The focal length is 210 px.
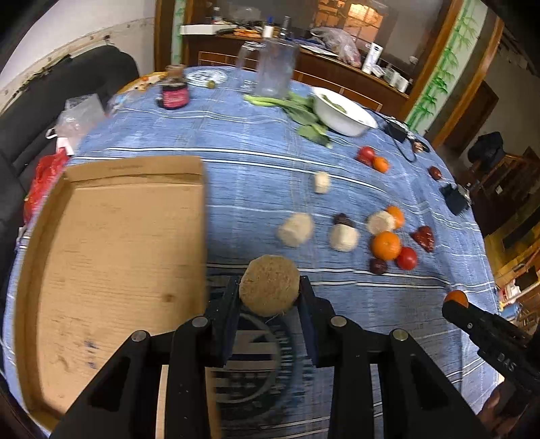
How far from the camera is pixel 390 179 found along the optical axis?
1.100ft

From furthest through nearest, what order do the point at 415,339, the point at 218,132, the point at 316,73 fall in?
the point at 316,73 → the point at 218,132 → the point at 415,339

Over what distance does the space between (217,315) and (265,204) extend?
0.173 m

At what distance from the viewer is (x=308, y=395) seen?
0.137 metres

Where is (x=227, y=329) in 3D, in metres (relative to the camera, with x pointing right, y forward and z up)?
(-0.017, 0.077, -0.042)

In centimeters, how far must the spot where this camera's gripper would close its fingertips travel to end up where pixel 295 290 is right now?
3.1

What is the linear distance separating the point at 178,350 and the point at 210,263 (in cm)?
13.2

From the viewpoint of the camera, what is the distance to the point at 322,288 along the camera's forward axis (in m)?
0.198

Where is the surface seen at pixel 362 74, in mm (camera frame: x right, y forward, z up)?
(409, 658, 668)

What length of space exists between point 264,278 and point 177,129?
0.262 meters

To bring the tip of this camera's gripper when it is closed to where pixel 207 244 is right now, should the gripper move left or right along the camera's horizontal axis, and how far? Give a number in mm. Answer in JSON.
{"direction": "left", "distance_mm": 62}

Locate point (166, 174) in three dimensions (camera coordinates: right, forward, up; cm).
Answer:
(-11.9, 21.5, 6.2)

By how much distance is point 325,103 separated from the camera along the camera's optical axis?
0.319 m

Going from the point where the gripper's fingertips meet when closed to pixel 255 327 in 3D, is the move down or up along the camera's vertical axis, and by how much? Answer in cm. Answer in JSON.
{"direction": "down", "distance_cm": 5.2}

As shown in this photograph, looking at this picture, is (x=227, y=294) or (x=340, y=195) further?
(x=340, y=195)

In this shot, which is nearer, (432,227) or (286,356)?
(286,356)

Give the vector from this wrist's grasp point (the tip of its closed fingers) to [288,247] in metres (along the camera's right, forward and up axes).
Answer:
(0.020, 0.085, 0.014)

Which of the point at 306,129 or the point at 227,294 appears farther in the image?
the point at 306,129

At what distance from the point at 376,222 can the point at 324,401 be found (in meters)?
0.215

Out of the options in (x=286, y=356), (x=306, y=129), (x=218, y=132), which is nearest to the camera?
(x=286, y=356)

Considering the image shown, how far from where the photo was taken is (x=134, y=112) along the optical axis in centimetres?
28.6

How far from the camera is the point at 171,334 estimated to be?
7.3 cm

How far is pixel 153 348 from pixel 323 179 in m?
0.244

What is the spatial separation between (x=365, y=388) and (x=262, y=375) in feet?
0.430

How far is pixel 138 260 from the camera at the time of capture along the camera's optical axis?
16.8cm

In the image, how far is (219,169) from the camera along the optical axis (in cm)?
25.6

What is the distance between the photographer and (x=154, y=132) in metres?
0.237
